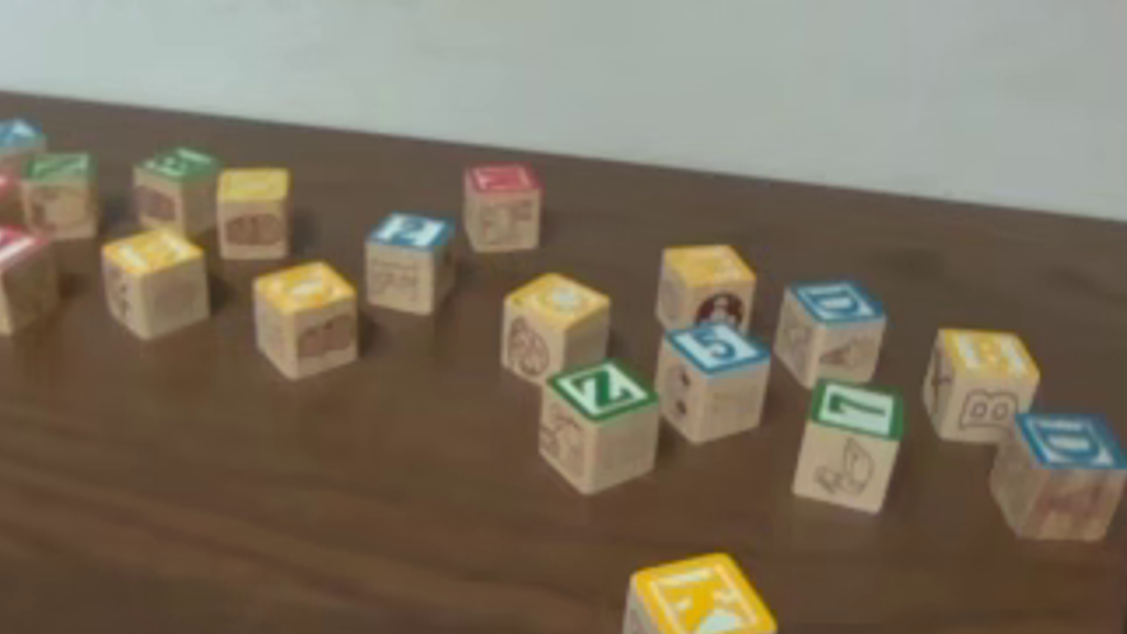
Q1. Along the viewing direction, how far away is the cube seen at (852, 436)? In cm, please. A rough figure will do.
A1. 37

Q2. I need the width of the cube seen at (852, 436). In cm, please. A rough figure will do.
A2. 3

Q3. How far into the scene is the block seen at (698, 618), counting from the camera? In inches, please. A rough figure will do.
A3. 12

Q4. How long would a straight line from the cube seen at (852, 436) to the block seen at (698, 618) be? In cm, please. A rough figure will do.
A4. 10

